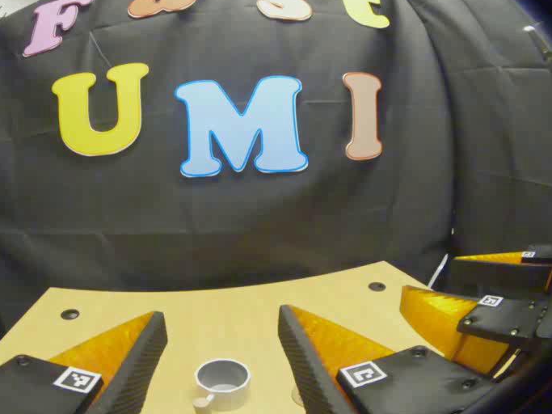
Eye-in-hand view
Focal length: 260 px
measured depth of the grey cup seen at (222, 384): 37.4 cm
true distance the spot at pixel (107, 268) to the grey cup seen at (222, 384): 56.4 cm
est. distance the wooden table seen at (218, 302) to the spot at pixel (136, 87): 72.9 cm
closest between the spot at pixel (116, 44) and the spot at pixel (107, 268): The spot at pixel (116, 44)
